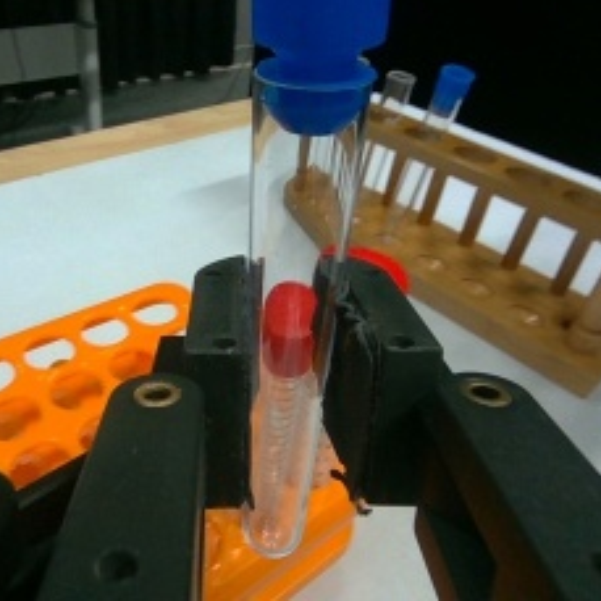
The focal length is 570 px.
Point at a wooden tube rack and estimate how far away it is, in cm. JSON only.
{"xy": [560, 329], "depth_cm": 30.0}
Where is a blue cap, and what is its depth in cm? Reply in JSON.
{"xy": [455, 74], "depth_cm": 28.8}
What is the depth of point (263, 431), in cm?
8.6
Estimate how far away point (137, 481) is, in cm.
5.7
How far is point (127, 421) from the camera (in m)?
0.067
